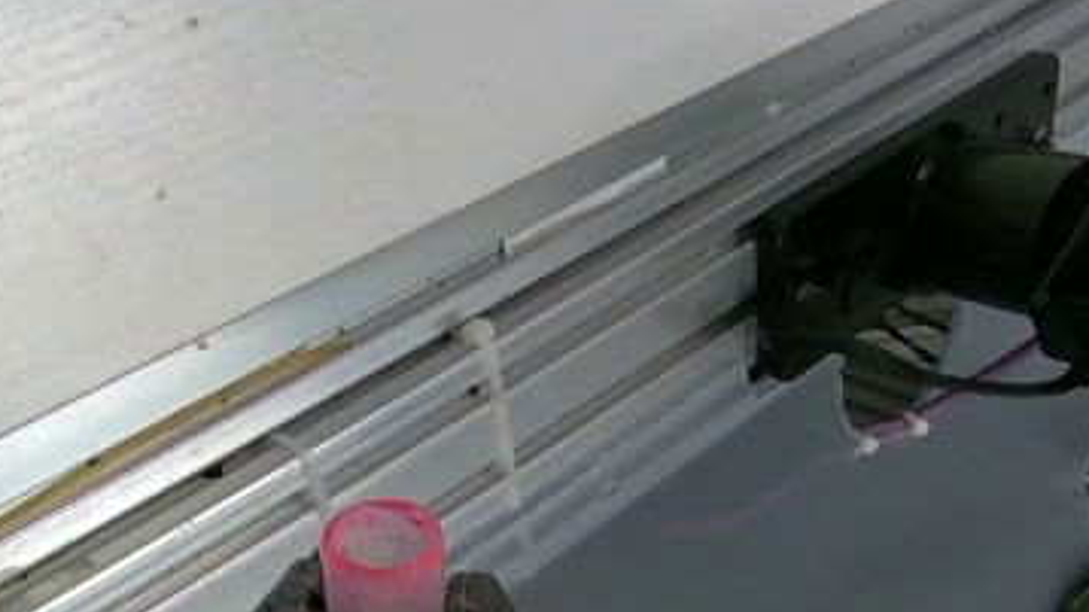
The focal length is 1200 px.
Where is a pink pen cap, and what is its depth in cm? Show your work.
Location: (381, 540)
Opposite edges: (327, 596), (442, 596)
Apparent size = 442 - 327 = 115 px
Actual size ≈ 1.2 cm
Distance = focal length * actual size / apparent size = 1200 * 1.2 / 115 = 12.5 cm
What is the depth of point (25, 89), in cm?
24.1
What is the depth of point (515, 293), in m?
0.364
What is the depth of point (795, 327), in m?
0.449
